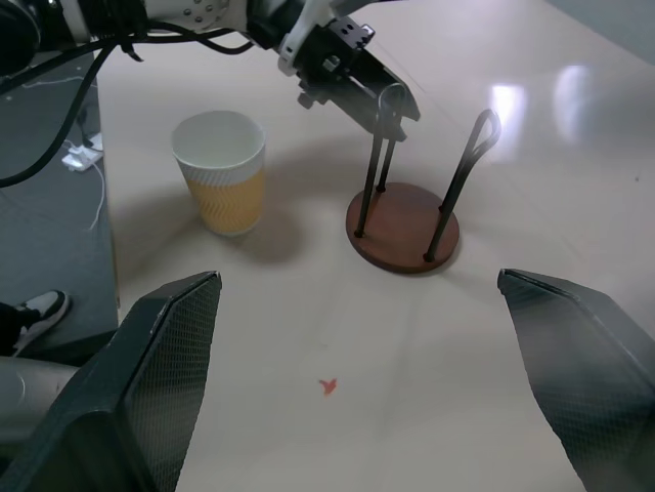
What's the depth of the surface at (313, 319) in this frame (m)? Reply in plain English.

Relative to the camera, the surface at (313, 319) sits at a depth of 0.31 metres.

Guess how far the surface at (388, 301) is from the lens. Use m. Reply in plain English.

In this image, the depth of the surface at (388, 301) is roughly 0.32 metres.

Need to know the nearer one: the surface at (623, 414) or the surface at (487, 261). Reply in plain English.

Between the surface at (623, 414) and the surface at (487, 261), the one closer to the camera is the surface at (623, 414).

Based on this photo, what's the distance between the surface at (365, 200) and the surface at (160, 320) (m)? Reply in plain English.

Measured in 3D, the distance from the surface at (365, 200) to the surface at (160, 320) is 0.28 metres.

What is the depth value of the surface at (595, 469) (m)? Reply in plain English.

The z-distance from the camera to the surface at (595, 469) is 0.07 metres.

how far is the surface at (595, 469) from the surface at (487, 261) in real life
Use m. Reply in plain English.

The surface at (487, 261) and the surface at (595, 469) are 0.30 metres apart.

